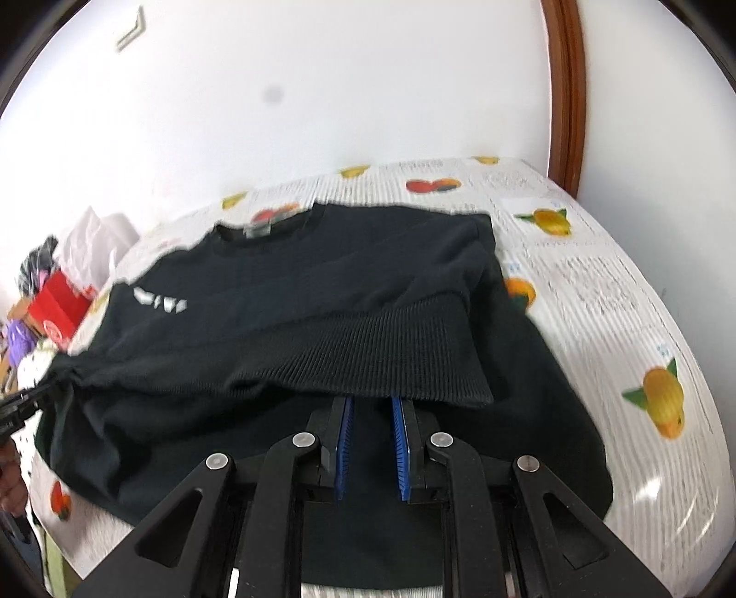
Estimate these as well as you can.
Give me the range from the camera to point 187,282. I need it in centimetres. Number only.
29.3
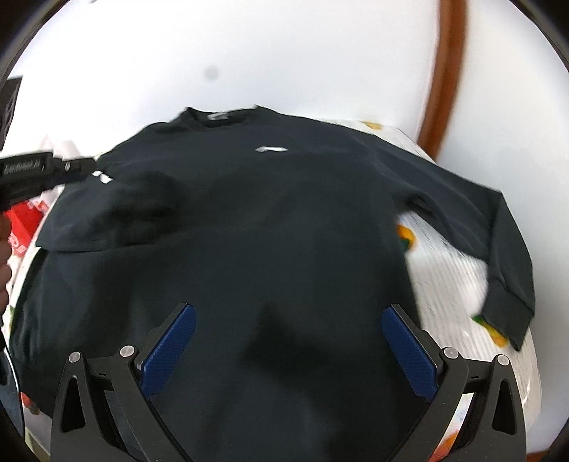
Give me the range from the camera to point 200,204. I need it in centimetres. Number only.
24.1
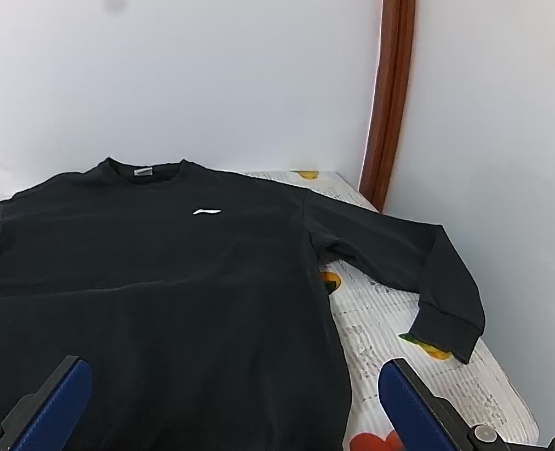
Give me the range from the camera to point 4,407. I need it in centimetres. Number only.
21.0
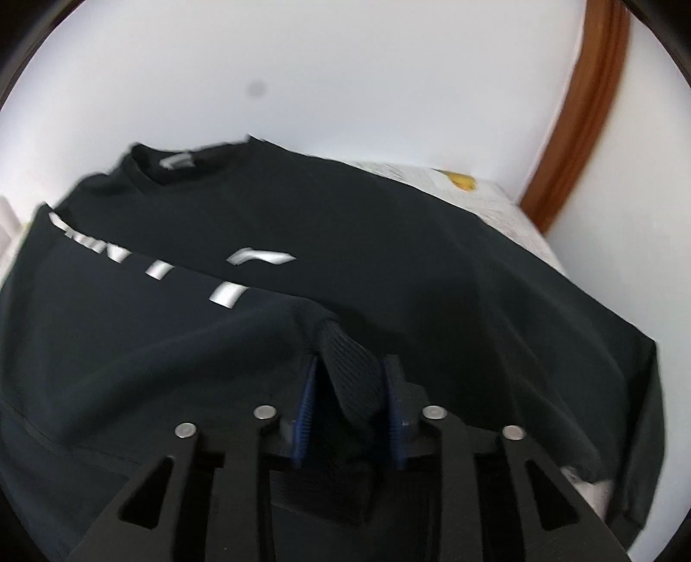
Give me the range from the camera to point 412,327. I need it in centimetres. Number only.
15.2
